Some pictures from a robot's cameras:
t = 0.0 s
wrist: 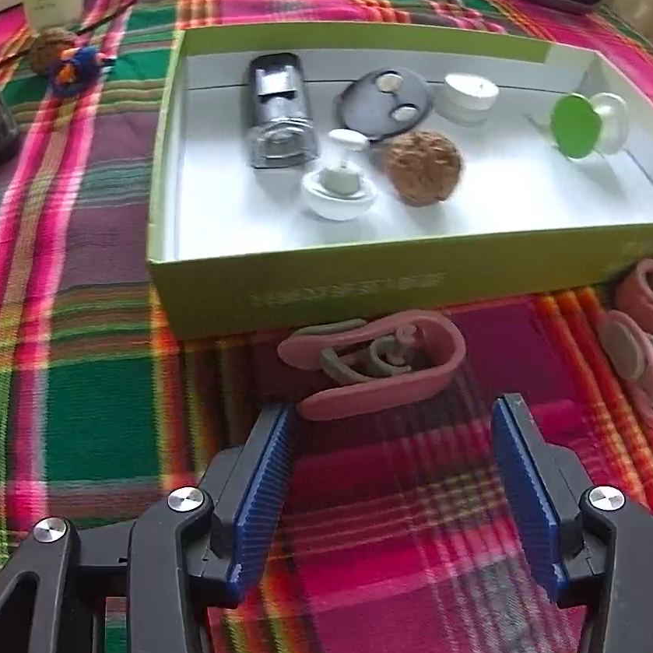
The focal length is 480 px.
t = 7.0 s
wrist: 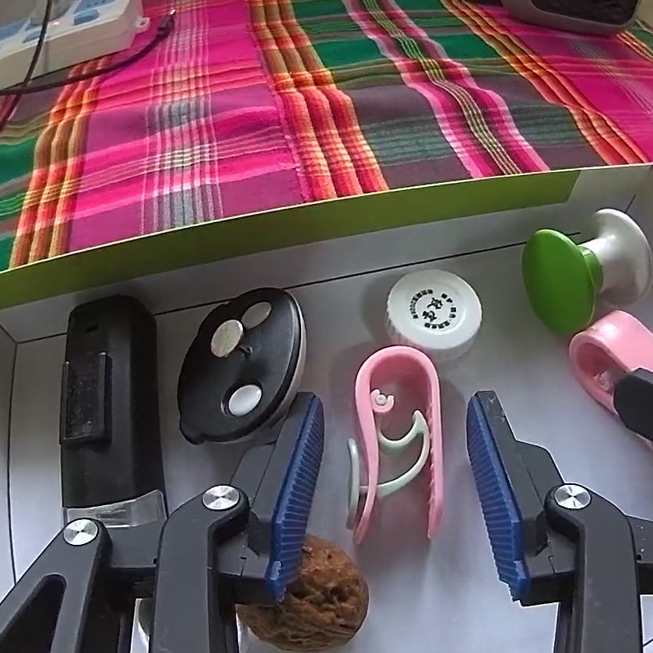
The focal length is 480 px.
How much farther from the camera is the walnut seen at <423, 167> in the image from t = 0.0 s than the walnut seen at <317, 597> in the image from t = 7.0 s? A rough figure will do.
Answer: 0.09 m
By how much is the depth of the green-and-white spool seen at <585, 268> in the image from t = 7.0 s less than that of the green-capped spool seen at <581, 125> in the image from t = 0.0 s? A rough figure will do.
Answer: 0.08 m
